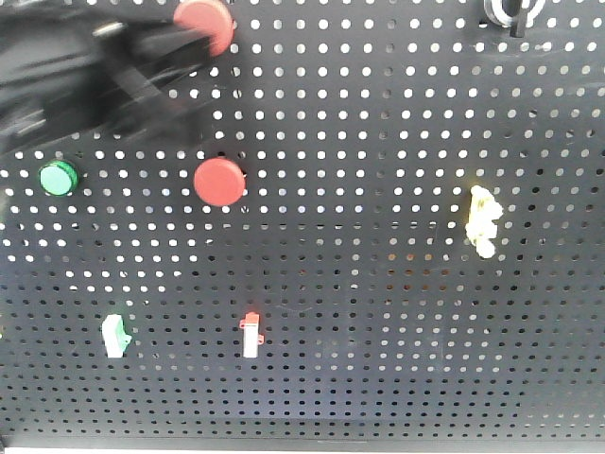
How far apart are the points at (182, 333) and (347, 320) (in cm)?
15.8
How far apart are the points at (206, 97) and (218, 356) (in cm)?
24.9
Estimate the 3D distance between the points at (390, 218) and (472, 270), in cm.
9.3
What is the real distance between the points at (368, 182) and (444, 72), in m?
0.098
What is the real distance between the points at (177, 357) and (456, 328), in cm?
27.2
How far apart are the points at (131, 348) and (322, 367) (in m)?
0.188
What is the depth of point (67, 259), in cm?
41.0
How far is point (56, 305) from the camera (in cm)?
43.2
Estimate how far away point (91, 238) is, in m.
0.402
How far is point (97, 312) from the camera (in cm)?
43.7
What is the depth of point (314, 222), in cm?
39.3
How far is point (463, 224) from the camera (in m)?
0.392
